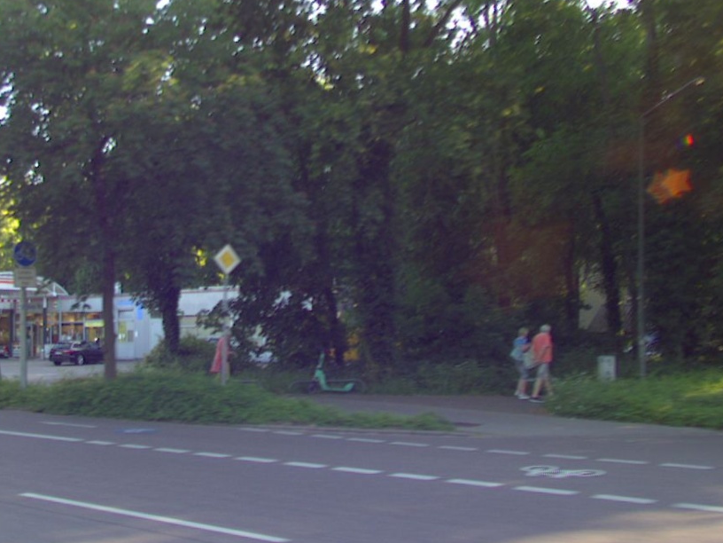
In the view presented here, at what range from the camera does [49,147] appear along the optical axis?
1678 centimetres

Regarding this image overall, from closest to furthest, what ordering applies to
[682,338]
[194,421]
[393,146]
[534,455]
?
[534,455] → [194,421] → [393,146] → [682,338]

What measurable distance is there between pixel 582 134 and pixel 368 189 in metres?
11.3

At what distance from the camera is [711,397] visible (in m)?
18.0

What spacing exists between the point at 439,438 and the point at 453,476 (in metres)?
4.02

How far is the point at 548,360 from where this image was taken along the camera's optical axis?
2168cm

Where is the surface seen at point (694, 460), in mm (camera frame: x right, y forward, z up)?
(3888, 11690, -2236)

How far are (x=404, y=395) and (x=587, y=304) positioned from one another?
1402 centimetres

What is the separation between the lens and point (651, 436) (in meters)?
15.3

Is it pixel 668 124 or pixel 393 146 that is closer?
pixel 393 146

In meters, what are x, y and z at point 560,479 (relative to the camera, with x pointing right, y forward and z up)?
(1.97, 9.61, -2.08)

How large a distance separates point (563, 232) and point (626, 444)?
23.5 m

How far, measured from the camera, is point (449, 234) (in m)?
34.5

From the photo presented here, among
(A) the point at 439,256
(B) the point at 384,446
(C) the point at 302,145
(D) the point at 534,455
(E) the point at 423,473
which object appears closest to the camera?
(E) the point at 423,473

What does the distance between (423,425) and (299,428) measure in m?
2.00

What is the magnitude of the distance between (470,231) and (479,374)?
13929 millimetres

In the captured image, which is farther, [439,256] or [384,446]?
[439,256]

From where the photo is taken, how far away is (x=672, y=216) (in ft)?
91.9

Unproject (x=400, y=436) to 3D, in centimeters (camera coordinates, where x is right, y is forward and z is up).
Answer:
(55, 1389, -246)

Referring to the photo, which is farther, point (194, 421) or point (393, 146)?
point (393, 146)

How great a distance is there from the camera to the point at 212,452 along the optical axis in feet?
36.8

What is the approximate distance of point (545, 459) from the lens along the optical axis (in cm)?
1147

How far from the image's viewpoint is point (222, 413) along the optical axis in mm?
14951
